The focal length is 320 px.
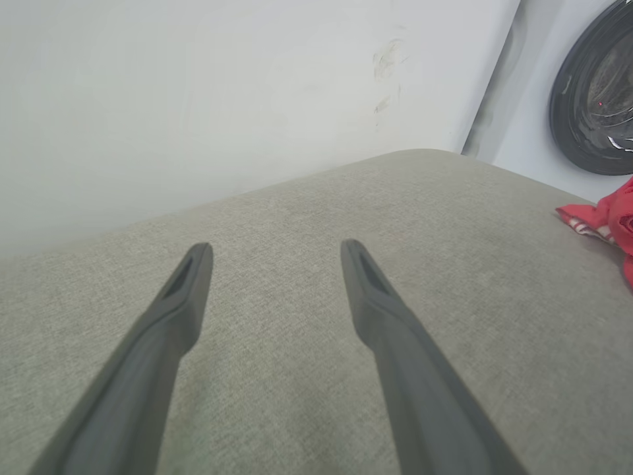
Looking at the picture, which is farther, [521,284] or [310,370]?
[521,284]

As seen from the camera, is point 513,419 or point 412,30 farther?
point 412,30

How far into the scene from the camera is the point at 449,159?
485mm

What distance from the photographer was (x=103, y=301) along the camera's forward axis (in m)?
0.18

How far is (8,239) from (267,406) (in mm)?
377

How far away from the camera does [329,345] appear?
6.97 inches

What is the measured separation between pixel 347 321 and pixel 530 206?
0.953ft

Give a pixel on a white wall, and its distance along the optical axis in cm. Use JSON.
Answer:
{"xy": [136, 99], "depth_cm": 35.7}

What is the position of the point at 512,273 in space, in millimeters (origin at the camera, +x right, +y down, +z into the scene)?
(147, 27, 253)

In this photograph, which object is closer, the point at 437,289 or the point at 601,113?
the point at 437,289

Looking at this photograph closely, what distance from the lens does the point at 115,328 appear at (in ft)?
0.56

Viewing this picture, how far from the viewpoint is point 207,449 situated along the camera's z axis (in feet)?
0.42

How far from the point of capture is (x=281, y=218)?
28.8 cm

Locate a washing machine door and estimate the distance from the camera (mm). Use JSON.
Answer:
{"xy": [631, 86], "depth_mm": 746}

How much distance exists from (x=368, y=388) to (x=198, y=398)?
80 mm

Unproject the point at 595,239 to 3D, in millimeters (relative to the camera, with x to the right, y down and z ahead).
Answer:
(270, 2, 325)

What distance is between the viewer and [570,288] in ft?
0.82

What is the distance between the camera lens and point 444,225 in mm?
301

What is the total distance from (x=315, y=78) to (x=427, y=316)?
45.2 cm
